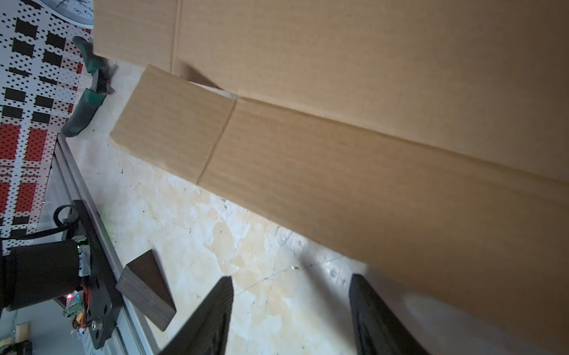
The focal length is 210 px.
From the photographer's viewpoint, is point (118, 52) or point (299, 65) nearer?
point (299, 65)

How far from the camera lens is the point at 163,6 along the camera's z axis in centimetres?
11.9

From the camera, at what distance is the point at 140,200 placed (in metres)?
0.230

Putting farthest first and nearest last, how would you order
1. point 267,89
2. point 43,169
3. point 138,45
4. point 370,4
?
point 43,169
point 138,45
point 267,89
point 370,4

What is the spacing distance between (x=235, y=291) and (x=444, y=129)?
148 millimetres

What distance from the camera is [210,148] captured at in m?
0.108

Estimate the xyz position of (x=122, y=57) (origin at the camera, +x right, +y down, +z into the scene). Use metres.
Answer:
(-0.106, -0.073, 0.136)

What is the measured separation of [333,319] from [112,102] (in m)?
0.358

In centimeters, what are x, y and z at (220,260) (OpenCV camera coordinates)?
(-4.7, 5.7, 15.7)

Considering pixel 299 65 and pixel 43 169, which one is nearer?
pixel 299 65

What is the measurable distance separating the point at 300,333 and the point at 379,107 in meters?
0.118

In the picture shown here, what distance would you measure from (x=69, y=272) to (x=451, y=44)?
384 mm

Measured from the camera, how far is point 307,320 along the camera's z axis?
117mm

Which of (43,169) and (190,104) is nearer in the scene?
(190,104)

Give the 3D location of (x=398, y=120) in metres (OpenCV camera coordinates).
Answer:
(0.045, -0.021, 0.080)

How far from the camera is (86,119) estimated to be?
1.067ft

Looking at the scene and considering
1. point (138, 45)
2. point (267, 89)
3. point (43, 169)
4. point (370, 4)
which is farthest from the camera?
point (43, 169)

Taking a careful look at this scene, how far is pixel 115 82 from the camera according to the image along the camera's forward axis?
0.943 ft

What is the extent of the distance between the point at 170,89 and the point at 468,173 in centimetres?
14.6

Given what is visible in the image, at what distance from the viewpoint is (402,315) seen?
92 millimetres

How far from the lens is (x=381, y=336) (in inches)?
2.67

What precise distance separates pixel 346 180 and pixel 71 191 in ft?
1.568

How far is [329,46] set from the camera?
8.7cm
